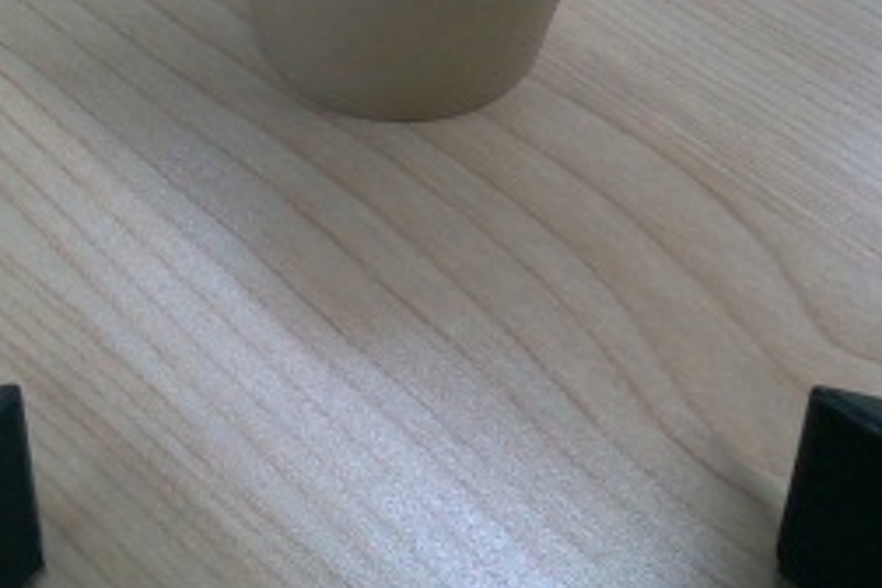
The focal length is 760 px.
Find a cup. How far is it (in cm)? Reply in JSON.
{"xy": [397, 29], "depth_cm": 11.0}
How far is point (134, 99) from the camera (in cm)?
13.1
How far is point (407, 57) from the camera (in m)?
0.12
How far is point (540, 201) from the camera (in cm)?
12.1
